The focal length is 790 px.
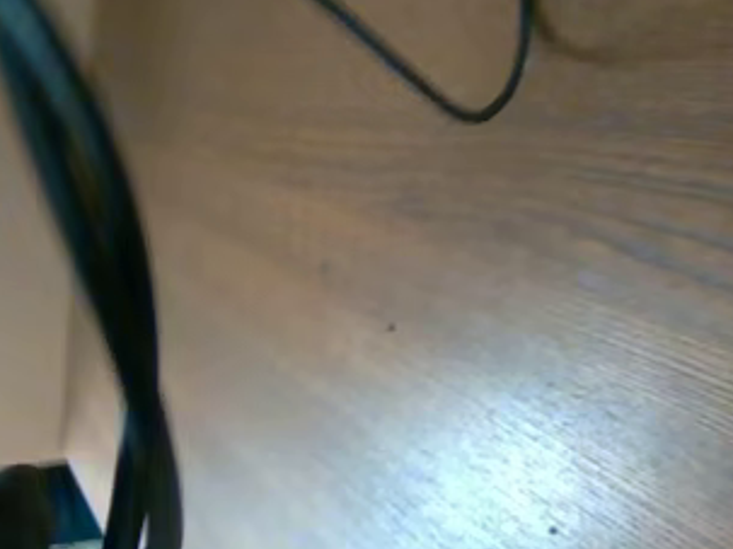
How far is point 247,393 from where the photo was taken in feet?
1.60

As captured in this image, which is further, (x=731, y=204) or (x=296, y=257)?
(x=296, y=257)

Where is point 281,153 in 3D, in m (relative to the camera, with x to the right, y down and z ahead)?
(-0.047, -0.069, 0.448)

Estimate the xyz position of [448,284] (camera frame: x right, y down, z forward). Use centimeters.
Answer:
(3.3, 0.4, 31.5)

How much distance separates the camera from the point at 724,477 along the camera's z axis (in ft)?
0.69

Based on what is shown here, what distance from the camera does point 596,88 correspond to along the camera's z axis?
24.7 cm

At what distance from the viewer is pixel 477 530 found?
301mm

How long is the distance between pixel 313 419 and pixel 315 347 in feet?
0.12

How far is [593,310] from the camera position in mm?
250

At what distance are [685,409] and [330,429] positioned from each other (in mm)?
212

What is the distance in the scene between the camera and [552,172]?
10.41 inches

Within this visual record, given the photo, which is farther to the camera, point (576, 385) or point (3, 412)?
point (3, 412)

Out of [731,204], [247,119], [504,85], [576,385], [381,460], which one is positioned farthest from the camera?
[247,119]

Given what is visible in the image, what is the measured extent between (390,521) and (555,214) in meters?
0.17

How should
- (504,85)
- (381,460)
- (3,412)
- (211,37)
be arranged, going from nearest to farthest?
(504,85)
(381,460)
(211,37)
(3,412)

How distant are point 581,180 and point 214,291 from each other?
13.26 inches

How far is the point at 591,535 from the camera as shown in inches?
9.90

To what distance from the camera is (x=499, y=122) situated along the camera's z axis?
288 millimetres

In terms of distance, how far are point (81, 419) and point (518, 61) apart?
2.367 feet

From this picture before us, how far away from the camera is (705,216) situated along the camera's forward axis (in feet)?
0.70

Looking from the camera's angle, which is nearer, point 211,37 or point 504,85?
point 504,85

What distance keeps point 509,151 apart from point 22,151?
723 millimetres

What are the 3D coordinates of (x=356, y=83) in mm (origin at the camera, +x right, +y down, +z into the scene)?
(-4, -93, 378)
